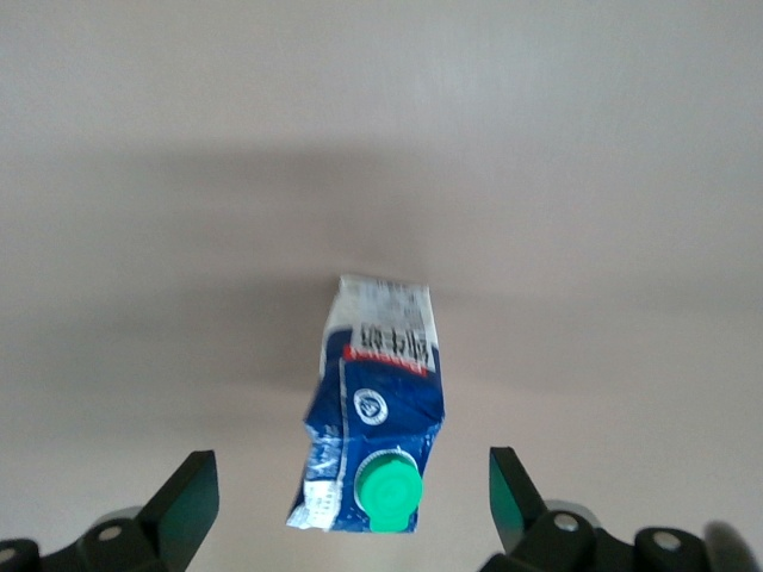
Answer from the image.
camera-to-green cap seen at (390,487) distance = 22 cm
the green cap seen at (390,487) physical width = 3 cm
